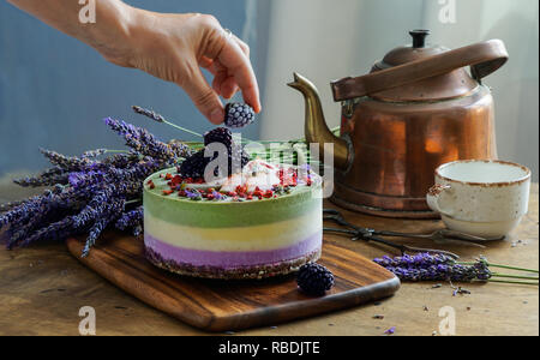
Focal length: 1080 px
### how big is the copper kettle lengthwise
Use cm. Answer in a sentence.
The physical length of the copper kettle comes to roughly 21.4cm.

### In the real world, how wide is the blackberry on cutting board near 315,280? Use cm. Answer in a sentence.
Measured across, the blackberry on cutting board near 315,280 comes to 2.3cm.

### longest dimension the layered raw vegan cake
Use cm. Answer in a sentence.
The longest side of the layered raw vegan cake is approximately 13.4cm.

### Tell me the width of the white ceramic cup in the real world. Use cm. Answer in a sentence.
The white ceramic cup is roughly 8.6cm across.

